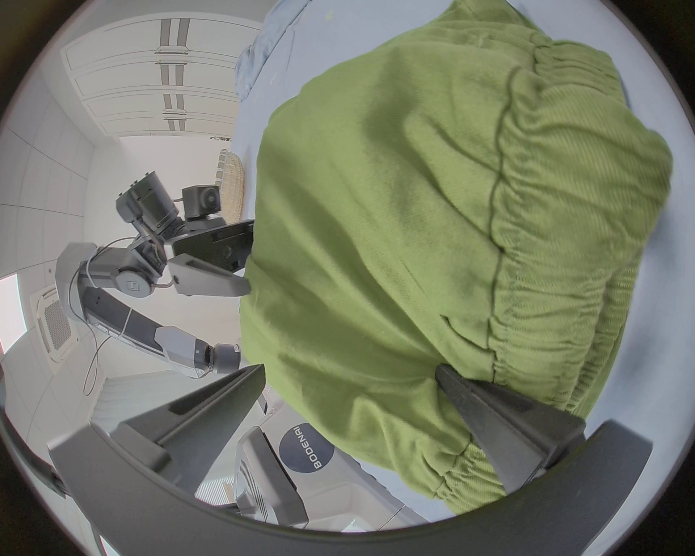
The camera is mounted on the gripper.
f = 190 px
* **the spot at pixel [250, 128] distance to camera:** 42 cm.
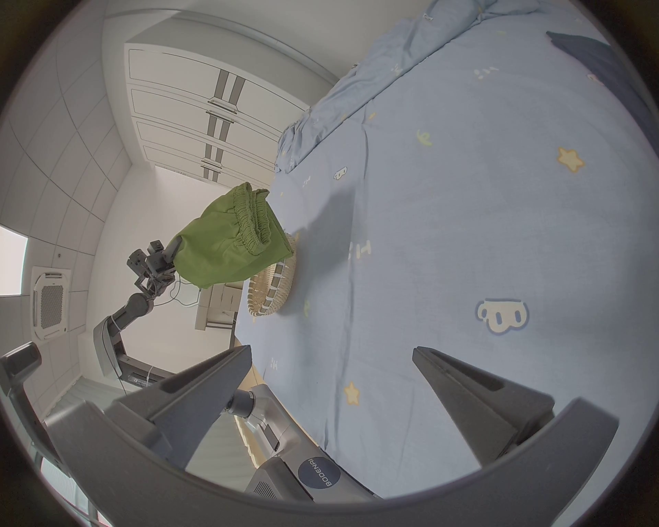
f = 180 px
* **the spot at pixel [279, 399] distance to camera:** 40 cm.
